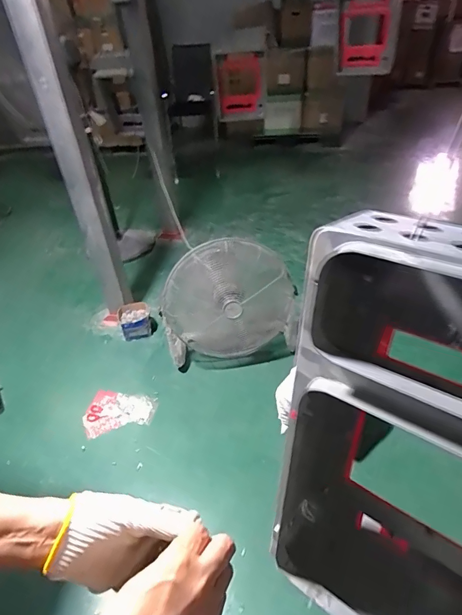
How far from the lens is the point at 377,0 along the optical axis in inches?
84.70

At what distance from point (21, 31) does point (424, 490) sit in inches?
73.66

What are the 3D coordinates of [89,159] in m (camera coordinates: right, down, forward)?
(-0.551, -0.577, 1.526)

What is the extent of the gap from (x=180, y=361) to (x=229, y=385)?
0.745 ft

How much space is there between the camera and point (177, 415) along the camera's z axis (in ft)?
5.149

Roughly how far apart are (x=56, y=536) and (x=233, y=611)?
91.3 cm

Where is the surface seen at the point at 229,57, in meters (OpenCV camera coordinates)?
(-0.008, -1.585, 2.477)

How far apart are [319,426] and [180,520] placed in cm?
34.4

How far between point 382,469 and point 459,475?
0.217 m

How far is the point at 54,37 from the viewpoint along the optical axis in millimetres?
1282

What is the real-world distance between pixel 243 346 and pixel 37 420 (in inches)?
34.25

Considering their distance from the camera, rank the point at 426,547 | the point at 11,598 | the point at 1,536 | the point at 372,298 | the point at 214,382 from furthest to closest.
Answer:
the point at 214,382, the point at 11,598, the point at 426,547, the point at 372,298, the point at 1,536

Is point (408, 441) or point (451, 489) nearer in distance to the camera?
point (451, 489)

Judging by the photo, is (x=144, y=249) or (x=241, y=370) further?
(x=144, y=249)

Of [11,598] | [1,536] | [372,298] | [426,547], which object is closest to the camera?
[1,536]

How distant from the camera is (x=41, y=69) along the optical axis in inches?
50.68

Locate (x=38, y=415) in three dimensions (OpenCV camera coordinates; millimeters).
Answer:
(-762, 428, 1551)

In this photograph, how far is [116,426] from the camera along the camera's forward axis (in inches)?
59.74

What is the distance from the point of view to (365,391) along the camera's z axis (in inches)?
17.75

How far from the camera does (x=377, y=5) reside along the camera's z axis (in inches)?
83.22

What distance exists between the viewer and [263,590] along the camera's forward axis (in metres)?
1.061

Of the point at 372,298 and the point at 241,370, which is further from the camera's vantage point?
the point at 241,370

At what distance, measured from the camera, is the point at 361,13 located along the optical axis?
224.1cm
